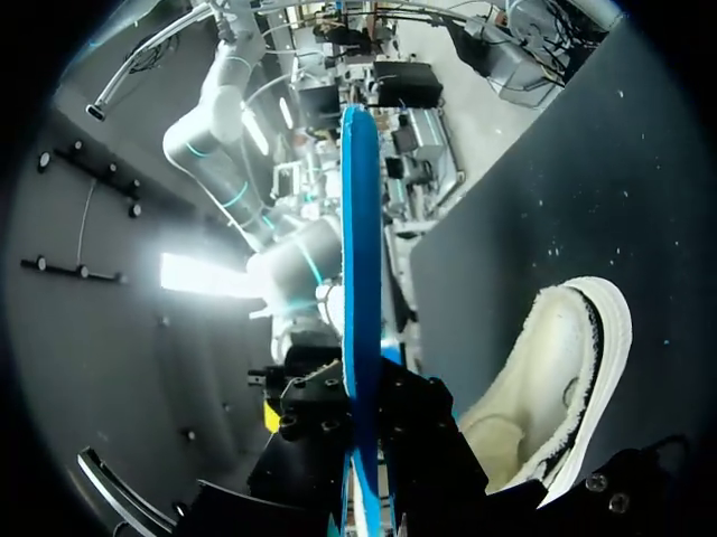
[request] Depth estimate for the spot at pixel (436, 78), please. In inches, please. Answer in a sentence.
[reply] The spot at pixel (436, 78) sits 58 in from the camera.
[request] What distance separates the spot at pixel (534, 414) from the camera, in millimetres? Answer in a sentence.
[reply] The spot at pixel (534, 414) has a depth from the camera of 141 mm.
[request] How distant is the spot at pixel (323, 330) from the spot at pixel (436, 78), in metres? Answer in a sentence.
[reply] The distance from the spot at pixel (436, 78) to the spot at pixel (323, 330) is 2.25 m.
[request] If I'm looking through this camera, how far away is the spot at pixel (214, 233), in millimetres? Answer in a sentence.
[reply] In this image, the depth of the spot at pixel (214, 233) is roughly 2897 mm.
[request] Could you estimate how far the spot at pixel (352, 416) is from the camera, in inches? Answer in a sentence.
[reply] The distance from the camera to the spot at pixel (352, 416) is 3 in.
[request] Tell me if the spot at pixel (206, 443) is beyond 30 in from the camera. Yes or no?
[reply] Yes
